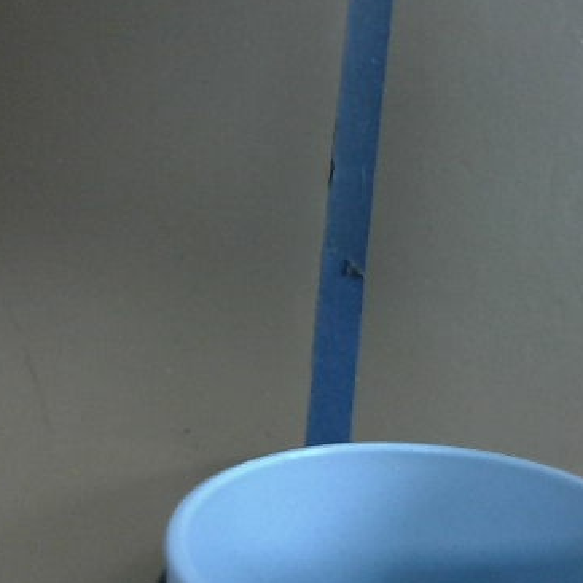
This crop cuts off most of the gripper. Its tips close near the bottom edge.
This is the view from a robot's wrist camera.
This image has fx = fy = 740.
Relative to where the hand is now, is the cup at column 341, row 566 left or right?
My answer: left.
